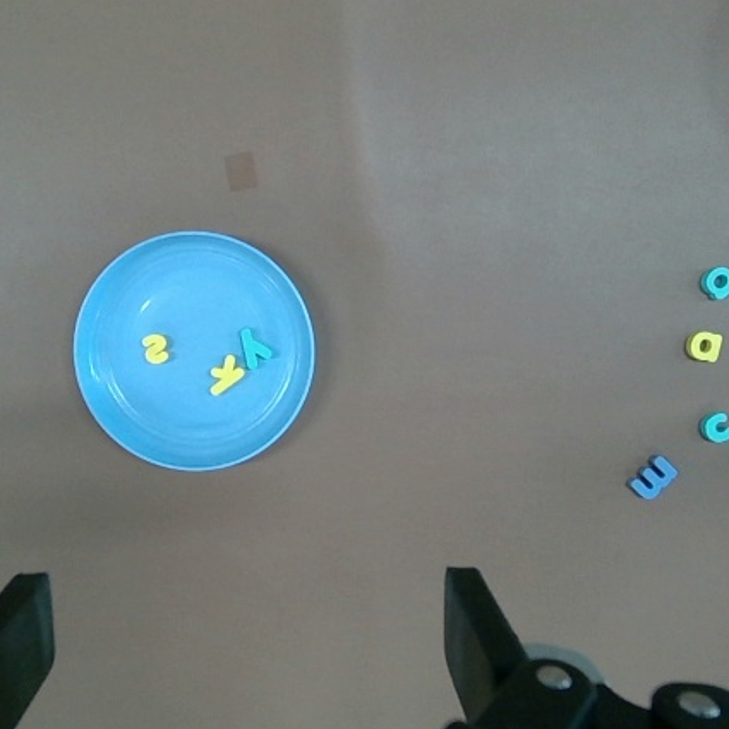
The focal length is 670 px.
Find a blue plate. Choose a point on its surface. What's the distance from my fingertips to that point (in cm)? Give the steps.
Where the fingertips would meet: at (251, 583), depth ≈ 16.4 cm
Blue plate: at (187, 289), depth ≈ 55.8 cm
Forward = object depth − fingertip depth = 55.8 − 16.4 = 39.4 cm
Right of the fingertips ≈ -7.8 cm
Down from the fingertips ≈ -9.8 cm
Distance = √(forward² + right² + down²) = √(39.4² + (-7.8)² + (-9.8)²) = 41.3 cm
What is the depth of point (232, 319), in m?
0.561
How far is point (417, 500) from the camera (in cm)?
57.9
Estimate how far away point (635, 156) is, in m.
0.552
